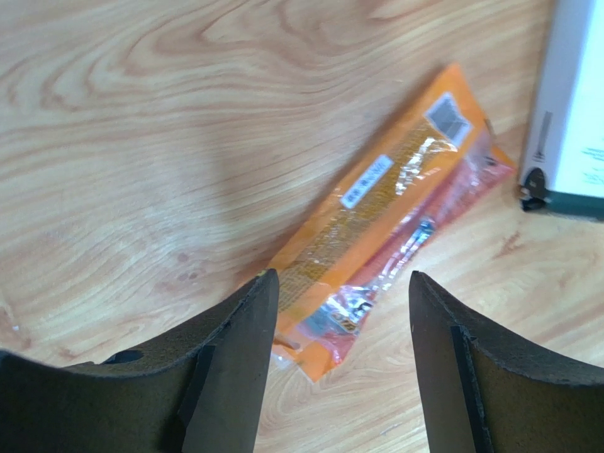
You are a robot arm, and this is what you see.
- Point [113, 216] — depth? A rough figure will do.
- About 21 centimetres.
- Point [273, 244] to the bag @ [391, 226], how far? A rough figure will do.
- About 6 centimetres.
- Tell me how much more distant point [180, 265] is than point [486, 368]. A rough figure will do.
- About 16 centimetres.
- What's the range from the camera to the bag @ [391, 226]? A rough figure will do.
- About 21 centimetres.
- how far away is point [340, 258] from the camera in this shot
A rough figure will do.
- About 22 centimetres.
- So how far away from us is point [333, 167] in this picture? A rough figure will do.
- About 22 centimetres.
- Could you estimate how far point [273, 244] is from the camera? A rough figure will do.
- About 23 centimetres.
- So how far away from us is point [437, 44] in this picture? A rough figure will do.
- About 21 centimetres.
